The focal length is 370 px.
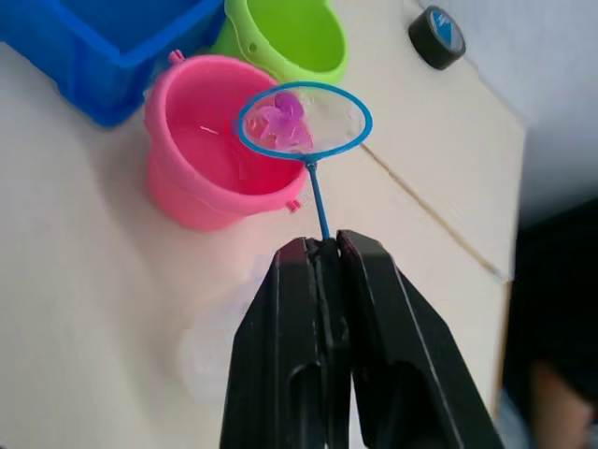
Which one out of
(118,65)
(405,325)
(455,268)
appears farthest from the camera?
(455,268)

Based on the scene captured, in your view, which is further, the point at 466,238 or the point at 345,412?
the point at 466,238

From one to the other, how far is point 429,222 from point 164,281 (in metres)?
0.306

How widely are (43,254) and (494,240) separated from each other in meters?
0.506

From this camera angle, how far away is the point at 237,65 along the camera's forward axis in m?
0.237

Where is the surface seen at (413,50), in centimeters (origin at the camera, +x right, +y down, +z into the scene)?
(17.5, -26.0, 55.3)

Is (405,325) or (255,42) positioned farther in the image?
(255,42)

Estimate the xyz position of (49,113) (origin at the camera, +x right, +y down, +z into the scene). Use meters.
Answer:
(-0.175, -0.076, 0.254)

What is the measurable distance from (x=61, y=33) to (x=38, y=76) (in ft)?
0.211

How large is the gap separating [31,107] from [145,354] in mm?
186

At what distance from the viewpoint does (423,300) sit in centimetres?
6.7

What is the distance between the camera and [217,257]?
0.926 feet

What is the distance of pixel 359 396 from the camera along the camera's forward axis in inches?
2.59

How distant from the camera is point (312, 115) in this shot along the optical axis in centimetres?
20.3

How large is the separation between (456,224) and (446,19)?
0.365 metres

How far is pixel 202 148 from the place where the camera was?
0.288 meters

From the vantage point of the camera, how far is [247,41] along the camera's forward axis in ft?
0.893

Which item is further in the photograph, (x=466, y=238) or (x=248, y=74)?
(x=466, y=238)

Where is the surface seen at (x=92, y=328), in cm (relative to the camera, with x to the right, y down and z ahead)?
(-13.0, 6.7, 22.9)

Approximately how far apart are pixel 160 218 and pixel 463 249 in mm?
358

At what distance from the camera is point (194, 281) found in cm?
27.0

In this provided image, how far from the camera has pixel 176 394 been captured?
0.237 metres

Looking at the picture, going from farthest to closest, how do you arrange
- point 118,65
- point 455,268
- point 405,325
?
point 455,268, point 118,65, point 405,325
